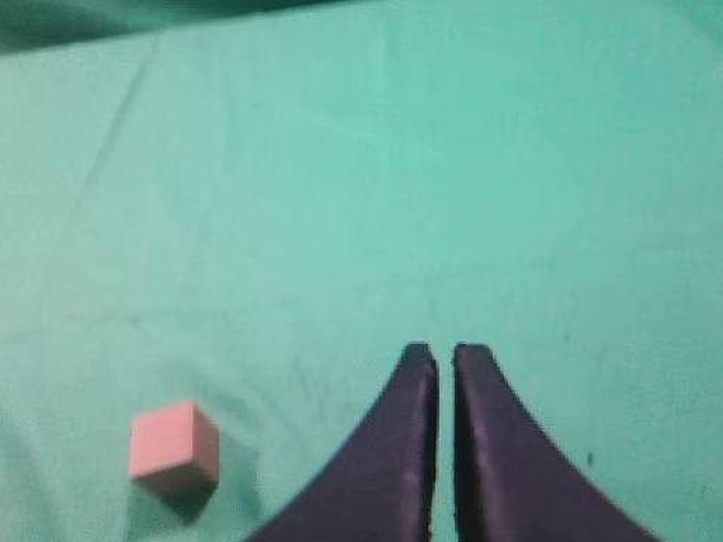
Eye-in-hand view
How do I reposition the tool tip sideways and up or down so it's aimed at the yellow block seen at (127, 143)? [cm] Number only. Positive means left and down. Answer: not visible
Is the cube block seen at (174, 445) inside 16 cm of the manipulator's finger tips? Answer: no
